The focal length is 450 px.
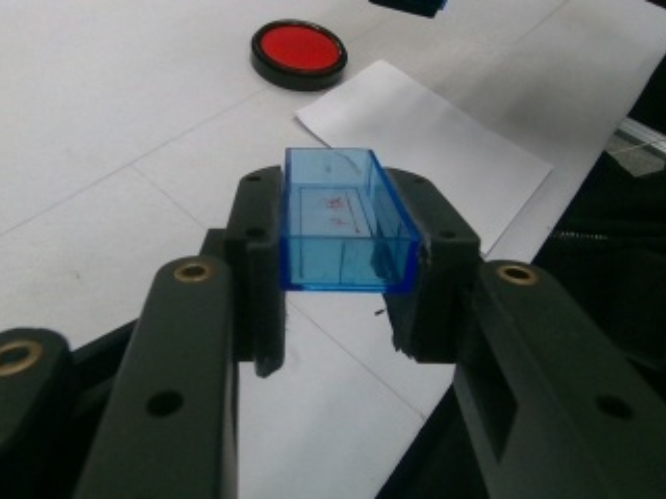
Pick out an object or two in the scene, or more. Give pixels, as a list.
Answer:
- clear blue stamp cap [338, 219]

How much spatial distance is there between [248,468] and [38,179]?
7.00 inches

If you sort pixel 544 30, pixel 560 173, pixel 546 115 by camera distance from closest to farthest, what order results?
pixel 560 173 → pixel 546 115 → pixel 544 30

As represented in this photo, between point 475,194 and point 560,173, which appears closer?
point 475,194

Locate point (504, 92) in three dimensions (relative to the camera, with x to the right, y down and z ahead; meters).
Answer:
(0.132, -0.122, 0.360)

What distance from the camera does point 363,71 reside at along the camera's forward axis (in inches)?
13.13

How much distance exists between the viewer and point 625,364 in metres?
0.063

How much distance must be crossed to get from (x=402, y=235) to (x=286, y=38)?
0.278 metres

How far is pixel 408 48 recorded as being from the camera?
368 mm

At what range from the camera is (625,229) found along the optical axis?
319 mm

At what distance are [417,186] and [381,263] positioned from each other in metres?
0.031

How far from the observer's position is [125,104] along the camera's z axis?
266 mm

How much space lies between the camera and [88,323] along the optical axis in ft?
0.611

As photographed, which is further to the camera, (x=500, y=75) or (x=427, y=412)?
(x=500, y=75)

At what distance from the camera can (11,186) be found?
21.6cm

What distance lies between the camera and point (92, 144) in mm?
243

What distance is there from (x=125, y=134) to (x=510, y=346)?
249 mm

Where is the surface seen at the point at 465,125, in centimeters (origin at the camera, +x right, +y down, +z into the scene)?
(9.1, -8.6, 32.2)
